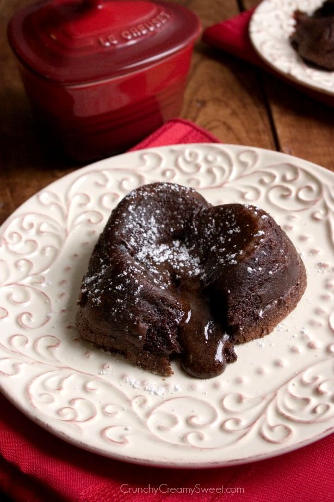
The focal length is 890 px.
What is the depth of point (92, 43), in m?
0.47
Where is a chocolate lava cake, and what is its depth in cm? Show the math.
Position in the image: (187, 280)
Opposite edges: (79, 297), (301, 262)
Size in pixels = sqrt((301 - 79)^2 + (297 - 262)^2) = 225 px
Actual size: about 9.8 cm
Depth = focal length * actual size / size in pixels = 890 * 9.8 / 225 = 38.8 cm
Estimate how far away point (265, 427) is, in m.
0.35
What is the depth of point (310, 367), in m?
0.37
